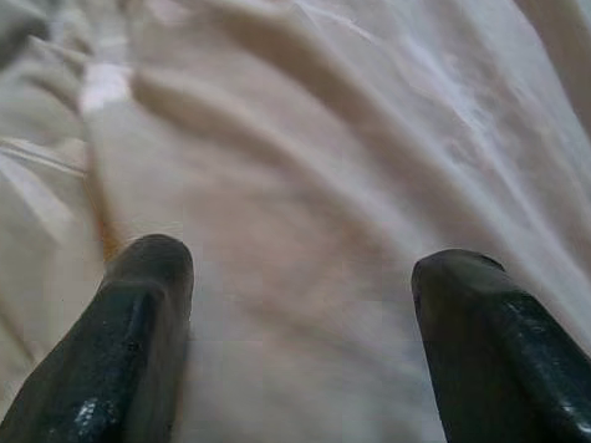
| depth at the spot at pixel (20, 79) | 7.7 inches |
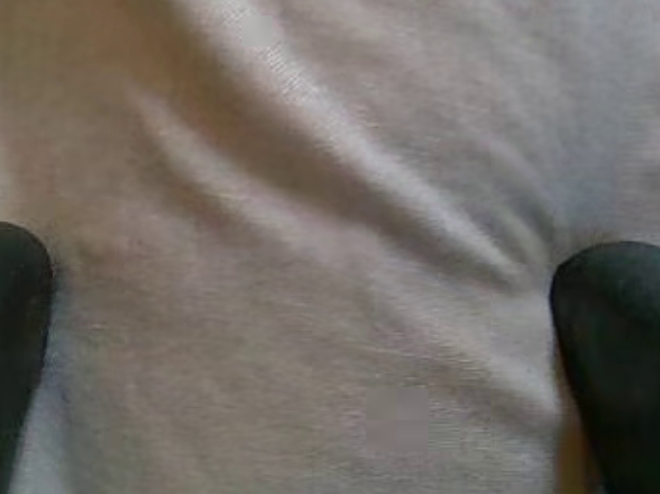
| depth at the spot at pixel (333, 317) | 3.5 inches |
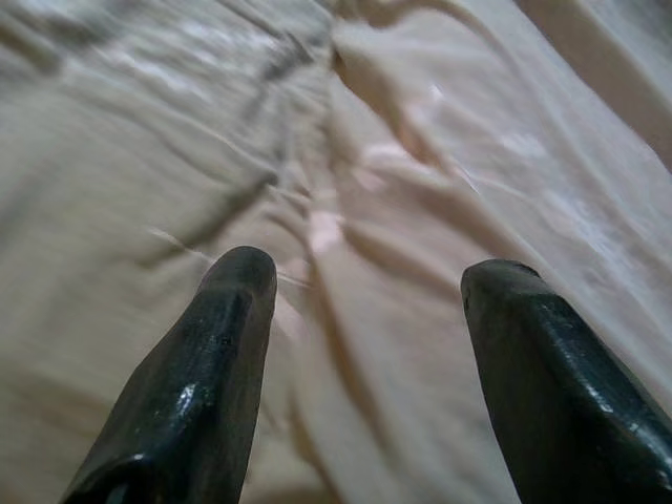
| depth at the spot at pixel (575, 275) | 6.9 inches |
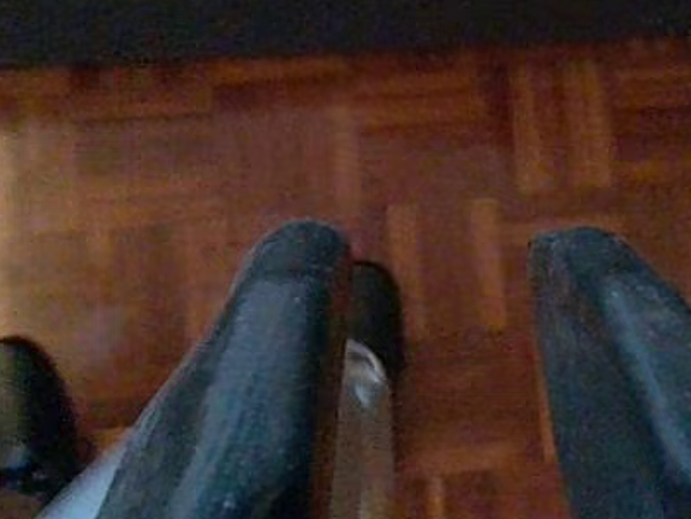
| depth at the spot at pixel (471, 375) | 26.0 inches |
